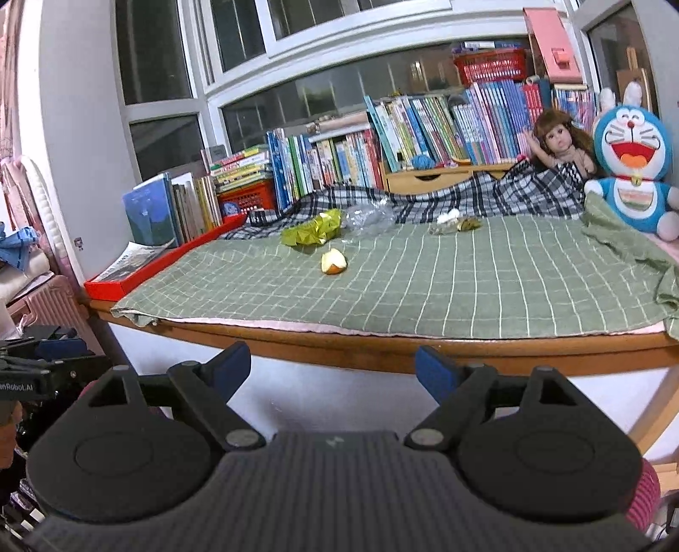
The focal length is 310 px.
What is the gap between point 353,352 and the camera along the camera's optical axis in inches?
15.01

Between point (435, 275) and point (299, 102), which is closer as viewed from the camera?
point (435, 275)

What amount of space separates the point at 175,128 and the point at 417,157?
0.958m

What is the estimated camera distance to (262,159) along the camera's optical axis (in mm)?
971

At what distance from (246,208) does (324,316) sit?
2.541 ft

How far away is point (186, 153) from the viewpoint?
115.1 centimetres

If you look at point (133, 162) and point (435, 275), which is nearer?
point (435, 275)

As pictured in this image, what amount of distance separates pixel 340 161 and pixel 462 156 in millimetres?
376

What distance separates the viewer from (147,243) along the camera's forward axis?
87.0 centimetres

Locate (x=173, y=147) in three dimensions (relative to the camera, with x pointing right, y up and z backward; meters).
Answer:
(-0.652, 0.490, -1.085)

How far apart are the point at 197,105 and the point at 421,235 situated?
45.29 inches

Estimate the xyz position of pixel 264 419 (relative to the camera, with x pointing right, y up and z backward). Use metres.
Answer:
(-0.153, -0.318, -0.610)

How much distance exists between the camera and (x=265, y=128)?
1267mm

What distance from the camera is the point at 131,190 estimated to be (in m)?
0.887

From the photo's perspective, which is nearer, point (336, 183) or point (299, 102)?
point (336, 183)

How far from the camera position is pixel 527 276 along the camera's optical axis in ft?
1.196

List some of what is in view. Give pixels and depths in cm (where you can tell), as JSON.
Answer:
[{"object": "green checked cloth", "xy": [467, 280], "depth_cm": 39.5}, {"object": "yellow-green wrapper", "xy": [314, 229], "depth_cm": 61.4}, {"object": "clear plastic bag", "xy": [367, 219]}, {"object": "counter", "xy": [382, 353], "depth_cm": 36.0}]

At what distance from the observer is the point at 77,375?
6.64 inches
